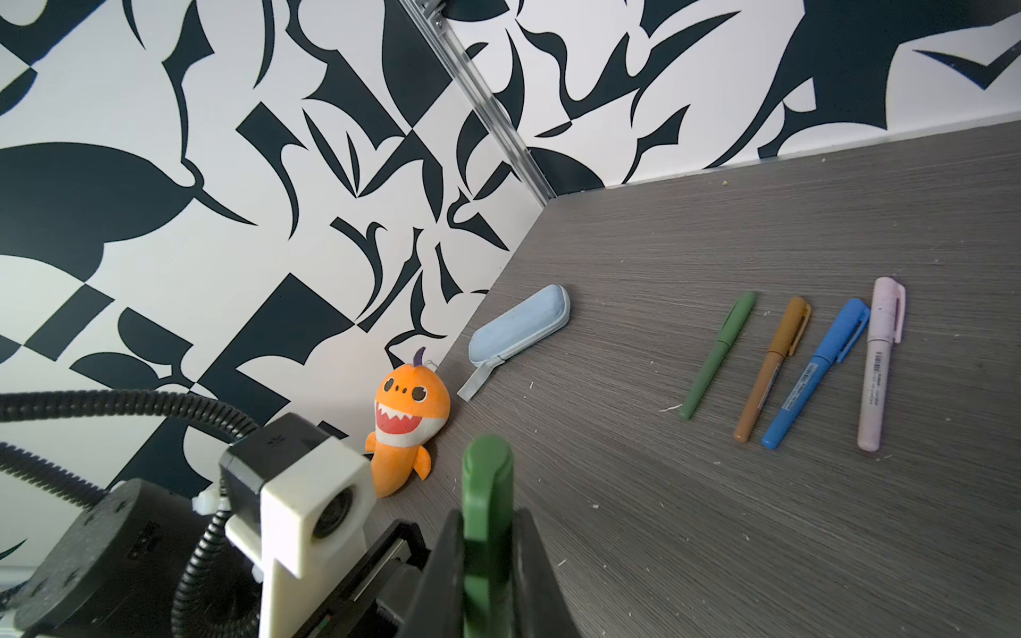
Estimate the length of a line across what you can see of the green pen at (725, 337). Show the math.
Real size ≈ 14.0 cm
Opposite edges: (681, 417), (751, 292)
Size in the image = √((751 - 681)² + (417 - 292)²) = 143 px
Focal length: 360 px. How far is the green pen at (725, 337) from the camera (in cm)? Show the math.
Depth = focal length · real size / size in the image = 360 · 14.0 / 143 = 35.2 cm
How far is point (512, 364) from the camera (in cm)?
56.0
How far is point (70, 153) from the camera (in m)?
0.438
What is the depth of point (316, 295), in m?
0.617
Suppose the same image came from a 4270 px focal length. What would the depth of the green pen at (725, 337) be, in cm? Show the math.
Depth = focal length · real size / size in the image = 4270 · 14.0 / 143 = 418.0 cm
